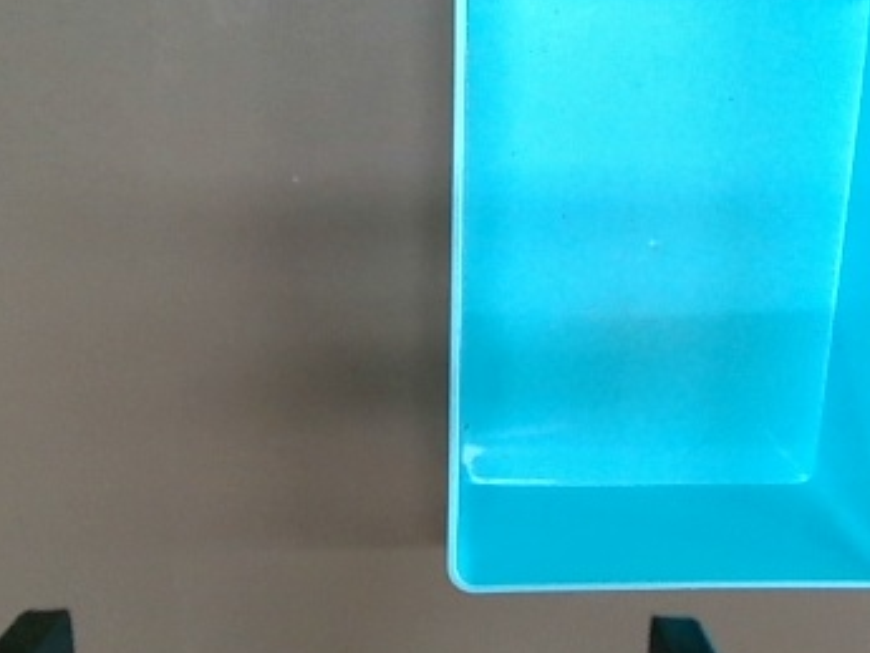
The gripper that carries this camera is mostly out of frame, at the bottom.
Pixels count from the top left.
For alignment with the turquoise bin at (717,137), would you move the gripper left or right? right
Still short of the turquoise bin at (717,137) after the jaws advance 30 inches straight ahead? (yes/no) no
